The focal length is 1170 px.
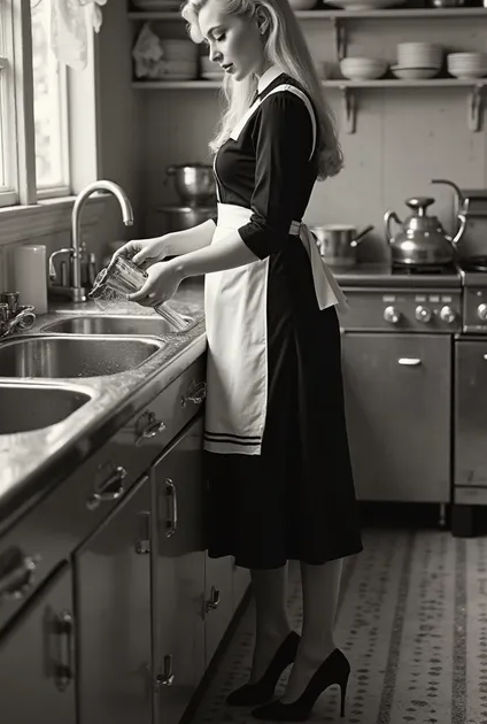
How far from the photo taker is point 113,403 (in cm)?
205

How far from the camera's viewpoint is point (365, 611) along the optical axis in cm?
357

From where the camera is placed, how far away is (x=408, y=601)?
12.0 ft

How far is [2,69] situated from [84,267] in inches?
24.3

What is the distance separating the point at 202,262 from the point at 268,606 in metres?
0.90

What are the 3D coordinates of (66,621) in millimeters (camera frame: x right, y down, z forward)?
(-268, 391, 1775)

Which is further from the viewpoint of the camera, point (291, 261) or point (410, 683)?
point (410, 683)

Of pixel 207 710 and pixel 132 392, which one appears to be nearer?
pixel 132 392

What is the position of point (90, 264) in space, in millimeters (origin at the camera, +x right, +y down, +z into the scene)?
(-462, -292, 3533)

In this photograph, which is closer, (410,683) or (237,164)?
(237,164)

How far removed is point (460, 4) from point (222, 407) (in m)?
2.30

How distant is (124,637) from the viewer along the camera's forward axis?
7.00ft

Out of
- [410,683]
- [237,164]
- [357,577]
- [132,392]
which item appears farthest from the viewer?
[357,577]

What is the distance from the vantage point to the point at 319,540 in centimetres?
269

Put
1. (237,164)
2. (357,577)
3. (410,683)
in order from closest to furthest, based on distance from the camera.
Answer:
(237,164)
(410,683)
(357,577)

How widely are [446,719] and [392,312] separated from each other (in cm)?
162

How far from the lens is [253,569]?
2.74 m

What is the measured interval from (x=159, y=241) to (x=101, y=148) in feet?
4.56

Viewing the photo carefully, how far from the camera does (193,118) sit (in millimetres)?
4683

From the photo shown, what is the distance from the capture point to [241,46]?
253cm

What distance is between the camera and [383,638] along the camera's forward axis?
3.37 meters

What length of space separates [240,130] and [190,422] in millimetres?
655

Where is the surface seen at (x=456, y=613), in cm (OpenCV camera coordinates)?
(64, 76, 354)
